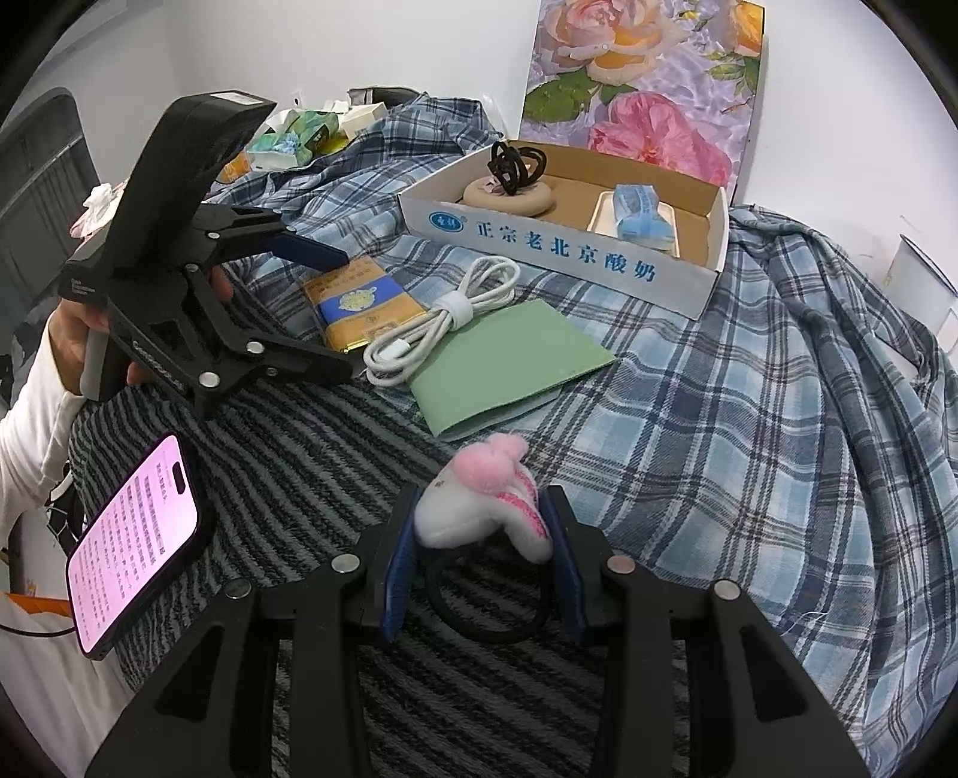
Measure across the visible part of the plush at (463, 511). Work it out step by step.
Physical size ≈ 3.7 cm
Opposite edges: (414, 524), (537, 493)
Size in the image = sqrt((537 - 414)^2 + (524 - 493)^2) = 127 px
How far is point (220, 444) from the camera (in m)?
0.144
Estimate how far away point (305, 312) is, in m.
0.233
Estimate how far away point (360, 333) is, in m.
0.186
